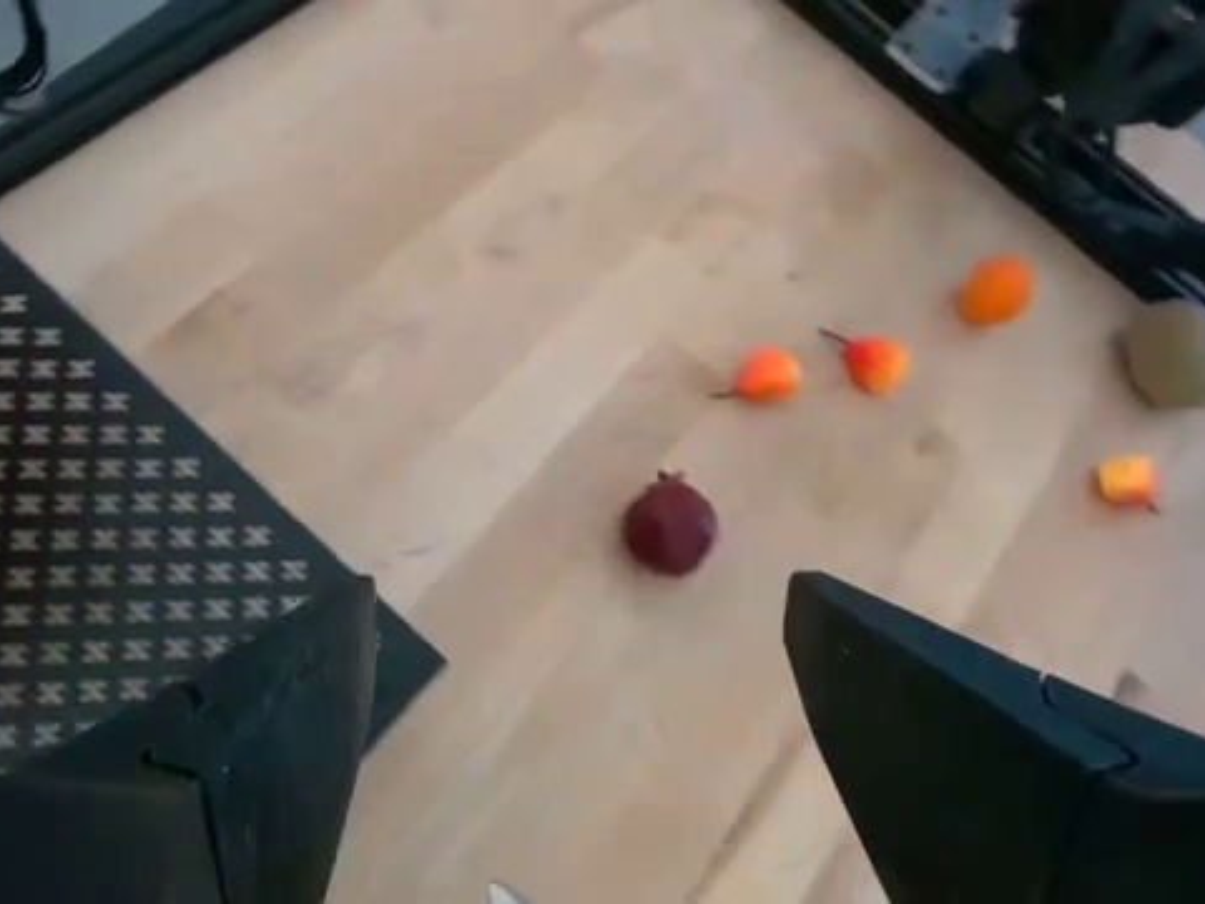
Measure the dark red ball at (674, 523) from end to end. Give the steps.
Real size ≈ 4.5 cm
Opposite edges: (638, 560), (702, 496)
Size in the image = √((702 - 638)² + (560 - 496)²) = 91 px
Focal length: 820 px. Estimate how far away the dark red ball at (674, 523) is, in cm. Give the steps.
Depth = focal length × real size / size in the image = 820 × 4.5 / 91 = 40.5 cm
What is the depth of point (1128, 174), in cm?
57.8
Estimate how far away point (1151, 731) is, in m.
0.064
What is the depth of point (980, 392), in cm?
51.0
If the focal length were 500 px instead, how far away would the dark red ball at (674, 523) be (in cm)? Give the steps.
Depth = focal length × real size / size in the image = 500 × 4.5 / 91 = 24.7 cm
